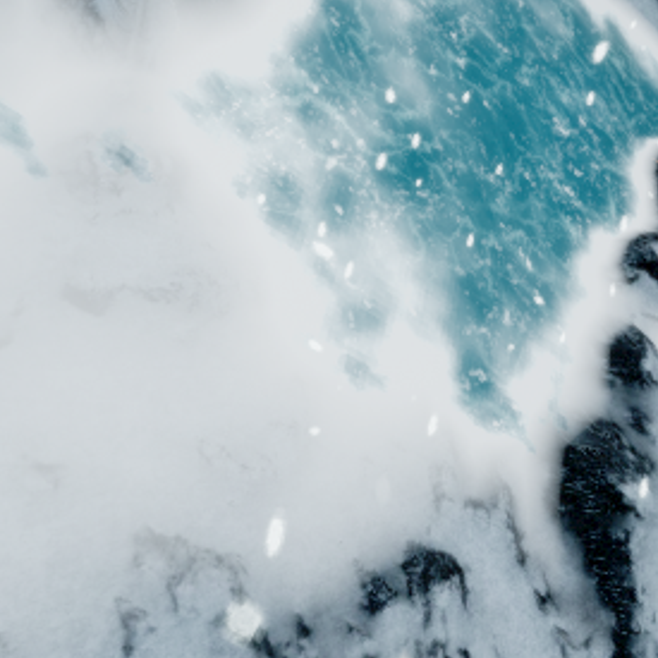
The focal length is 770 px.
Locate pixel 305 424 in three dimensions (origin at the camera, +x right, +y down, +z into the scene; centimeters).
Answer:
(-8, 43, 393)

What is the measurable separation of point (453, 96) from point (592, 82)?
253cm

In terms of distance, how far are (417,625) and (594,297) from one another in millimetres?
3114

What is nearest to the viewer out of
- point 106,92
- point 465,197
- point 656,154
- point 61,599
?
point 61,599

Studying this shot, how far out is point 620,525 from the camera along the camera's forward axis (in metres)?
4.60

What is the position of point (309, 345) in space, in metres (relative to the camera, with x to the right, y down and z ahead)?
(-0.07, 0.06, 4.20)

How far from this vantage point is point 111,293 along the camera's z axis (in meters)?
3.55

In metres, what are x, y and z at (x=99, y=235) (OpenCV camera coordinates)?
(-0.97, -0.44, 3.59)

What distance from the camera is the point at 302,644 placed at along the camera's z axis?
11.2 ft

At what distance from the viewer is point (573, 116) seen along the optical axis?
23.2 feet

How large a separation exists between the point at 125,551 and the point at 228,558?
408 millimetres

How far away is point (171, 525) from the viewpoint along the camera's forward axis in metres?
3.39

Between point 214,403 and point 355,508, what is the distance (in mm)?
853

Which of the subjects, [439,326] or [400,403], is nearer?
[400,403]

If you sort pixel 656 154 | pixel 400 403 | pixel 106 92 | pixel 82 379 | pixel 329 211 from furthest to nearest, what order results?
1. pixel 656 154
2. pixel 329 211
3. pixel 400 403
4. pixel 106 92
5. pixel 82 379

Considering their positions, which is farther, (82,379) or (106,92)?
(106,92)

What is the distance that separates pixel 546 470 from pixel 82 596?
2.69 meters

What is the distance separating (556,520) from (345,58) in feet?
10.9

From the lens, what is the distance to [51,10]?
12.4 feet

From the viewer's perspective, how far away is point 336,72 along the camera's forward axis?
5.17 meters

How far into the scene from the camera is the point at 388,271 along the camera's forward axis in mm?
4830

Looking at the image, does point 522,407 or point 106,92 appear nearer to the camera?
point 106,92

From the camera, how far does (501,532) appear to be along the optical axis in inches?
169
